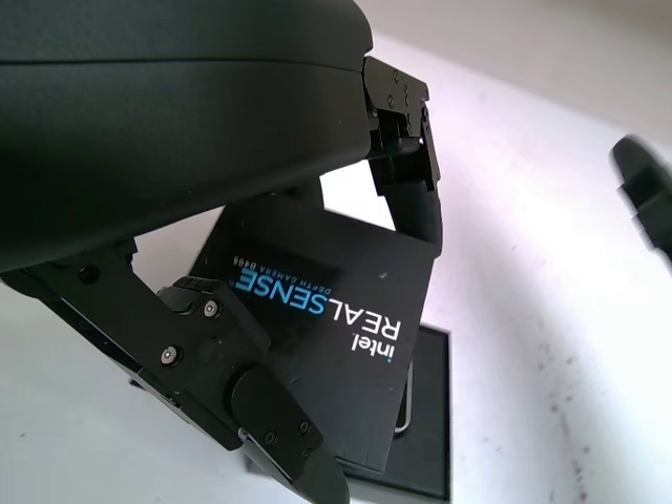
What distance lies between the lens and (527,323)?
0.307 meters

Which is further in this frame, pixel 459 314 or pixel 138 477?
pixel 459 314

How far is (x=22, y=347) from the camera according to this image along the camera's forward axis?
18.8 centimetres

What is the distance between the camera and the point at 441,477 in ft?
0.600

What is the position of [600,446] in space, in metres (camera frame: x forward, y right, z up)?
(0.262, 0.170, -0.128)

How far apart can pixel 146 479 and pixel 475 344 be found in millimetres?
207

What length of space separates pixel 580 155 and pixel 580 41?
147 mm

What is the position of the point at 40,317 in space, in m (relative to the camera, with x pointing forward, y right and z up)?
(0.197, -0.143, -0.034)

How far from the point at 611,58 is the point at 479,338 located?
0.445 metres

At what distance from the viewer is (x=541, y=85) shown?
532mm

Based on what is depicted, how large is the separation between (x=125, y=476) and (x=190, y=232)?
13.7cm

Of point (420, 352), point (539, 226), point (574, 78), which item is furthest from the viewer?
point (574, 78)

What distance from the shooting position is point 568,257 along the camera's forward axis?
0.364 meters

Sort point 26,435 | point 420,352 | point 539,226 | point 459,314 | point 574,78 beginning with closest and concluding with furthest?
point 26,435
point 420,352
point 459,314
point 539,226
point 574,78

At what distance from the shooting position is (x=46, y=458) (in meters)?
0.168

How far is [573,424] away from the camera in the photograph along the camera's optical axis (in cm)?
26.6

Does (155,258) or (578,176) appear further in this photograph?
(578,176)

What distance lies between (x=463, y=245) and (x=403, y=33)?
31.8 centimetres

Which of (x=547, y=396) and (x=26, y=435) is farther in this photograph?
(x=547, y=396)

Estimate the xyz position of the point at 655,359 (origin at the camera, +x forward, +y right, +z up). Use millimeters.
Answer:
(325, 255, -89)

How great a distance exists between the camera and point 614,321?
33.7cm

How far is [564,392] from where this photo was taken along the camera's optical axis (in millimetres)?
280

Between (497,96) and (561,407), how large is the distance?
0.377 metres
